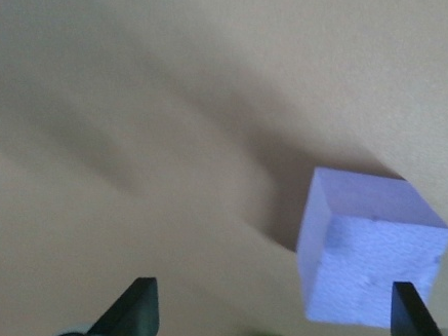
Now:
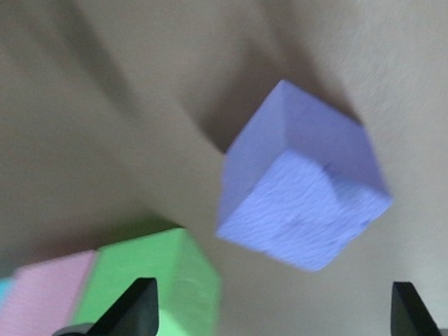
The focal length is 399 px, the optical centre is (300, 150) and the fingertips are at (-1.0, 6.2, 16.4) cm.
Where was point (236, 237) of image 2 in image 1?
[326, 317]
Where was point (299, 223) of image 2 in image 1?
[376, 280]
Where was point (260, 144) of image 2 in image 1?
[315, 224]
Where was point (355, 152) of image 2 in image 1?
[400, 200]
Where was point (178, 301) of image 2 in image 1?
out of view
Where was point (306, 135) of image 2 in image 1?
[348, 200]
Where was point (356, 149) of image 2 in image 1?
[400, 198]
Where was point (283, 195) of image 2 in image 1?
[347, 258]
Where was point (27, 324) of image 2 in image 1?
out of view
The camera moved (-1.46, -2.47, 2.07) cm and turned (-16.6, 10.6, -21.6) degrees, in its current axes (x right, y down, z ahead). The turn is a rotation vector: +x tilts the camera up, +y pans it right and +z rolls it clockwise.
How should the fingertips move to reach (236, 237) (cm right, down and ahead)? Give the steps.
Same point in image 1: (326, 317)
Lens distortion: small
With the camera's turn undone = (326, 317) rotated by (16.6, -10.6, 21.6) degrees = (215, 181)
Parallax in y = 181 - 237 = -56 px
Pixels from centre = 181 - 150 = 31 px
Depth = (focal length * move down - pixels from centre * move ahead) / parallax = (399 * (-2.47) - 31 * 2.07) / (-56) = (-985.53 - 64.17) / (-56) = -1049.7 / (-56) = 18.7 cm
Right of the camera = (x - centre x) * depth / focal length = (236 - 300) * 18.7 / 399 = -3.0 cm
Down from the camera = (y - centre y) * depth / focal length = (237 - 150) * 18.7 / 399 = 4.1 cm
From the fingertips = (right, down, depth) - fingertips = (-3.0, 4.1, 18.7) - (-1.0, 6.2, 16.4) = (-2.0, -2.1, 2.3) cm
If I closed now, would that point be between the fingertips? no
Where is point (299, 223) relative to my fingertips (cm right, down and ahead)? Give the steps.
Same point in image 1: (376, 280)
Lens distortion: small
With the camera's turn undone = (376, 280) rotated by (16.6, -10.6, 21.6) degrees = (272, 166)
Parallax in y = 166 - 223 = -57 px
Pixels from centre = 166 - 150 = 16 px
Depth = (focal length * move down - pixels from centre * move ahead) / parallax = (399 * (-2.47) - 16 * 2.07) / (-57) = (-985.53 - 33.12) / (-57) = -1018.65 / (-57) = 17.9 cm
Right of the camera = (x - centre x) * depth / focal length = (299 - 300) * 17.9 / 399 = 0.0 cm
Down from the camera = (y - centre y) * depth / focal length = (223 - 150) * 17.9 / 399 = 3.3 cm
From the fingertips = (right, down, depth) - fingertips = (0.0, 3.3, 17.9) - (-1.0, 6.2, 16.4) = (1.0, -2.9, 1.5) cm
If I closed now, would that point be between the fingertips? no
